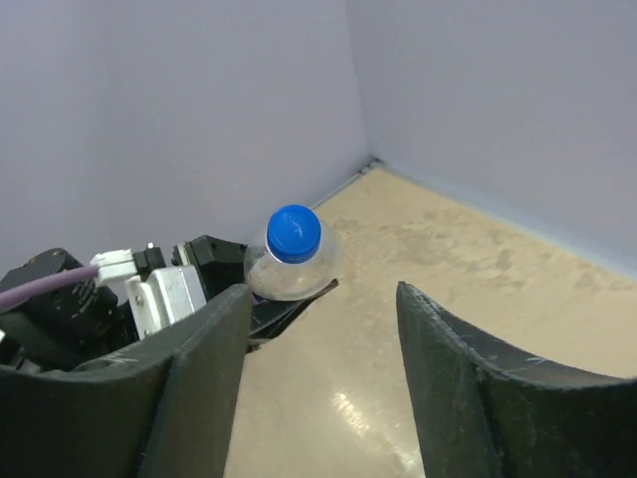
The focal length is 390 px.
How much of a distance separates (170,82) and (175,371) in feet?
2.264

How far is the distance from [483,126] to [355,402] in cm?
51.4

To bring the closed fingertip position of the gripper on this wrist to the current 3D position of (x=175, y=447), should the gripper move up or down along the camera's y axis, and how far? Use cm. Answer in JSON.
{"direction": "down", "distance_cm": 2.3}

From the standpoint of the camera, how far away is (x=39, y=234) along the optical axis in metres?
0.631

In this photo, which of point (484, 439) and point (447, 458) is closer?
point (484, 439)

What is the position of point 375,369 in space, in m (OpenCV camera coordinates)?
(0.074, 0.188, 0.590)

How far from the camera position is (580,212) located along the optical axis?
0.635 metres

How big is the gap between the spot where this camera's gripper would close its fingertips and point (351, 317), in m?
0.532

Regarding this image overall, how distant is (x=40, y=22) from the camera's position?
52.4 cm

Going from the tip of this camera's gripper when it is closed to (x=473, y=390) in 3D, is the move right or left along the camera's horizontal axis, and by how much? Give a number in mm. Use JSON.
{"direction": "right", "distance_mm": 29}

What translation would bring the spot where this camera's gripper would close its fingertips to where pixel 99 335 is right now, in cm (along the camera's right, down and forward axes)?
(-15.9, 4.6, 12.5)

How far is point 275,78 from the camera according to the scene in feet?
2.524

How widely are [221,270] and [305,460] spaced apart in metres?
0.360

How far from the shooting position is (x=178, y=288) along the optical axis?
0.218 m

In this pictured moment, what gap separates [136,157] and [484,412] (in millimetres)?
725

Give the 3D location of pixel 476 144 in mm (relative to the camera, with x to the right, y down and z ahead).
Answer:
(279, -187, 727)

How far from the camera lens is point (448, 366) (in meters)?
0.089

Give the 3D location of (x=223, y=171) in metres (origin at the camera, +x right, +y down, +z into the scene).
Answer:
(-0.207, -0.147, 0.787)

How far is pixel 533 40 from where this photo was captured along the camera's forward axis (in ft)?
1.780

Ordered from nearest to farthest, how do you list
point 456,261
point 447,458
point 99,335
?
1. point 447,458
2. point 99,335
3. point 456,261

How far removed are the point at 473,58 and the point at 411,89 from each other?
161mm

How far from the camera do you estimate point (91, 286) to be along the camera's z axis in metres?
0.267

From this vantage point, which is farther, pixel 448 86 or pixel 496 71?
pixel 448 86

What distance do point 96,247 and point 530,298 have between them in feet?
2.443

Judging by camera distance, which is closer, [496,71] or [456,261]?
[496,71]

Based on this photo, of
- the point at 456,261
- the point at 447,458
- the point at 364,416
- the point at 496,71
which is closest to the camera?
the point at 447,458

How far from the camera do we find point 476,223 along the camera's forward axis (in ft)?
2.471
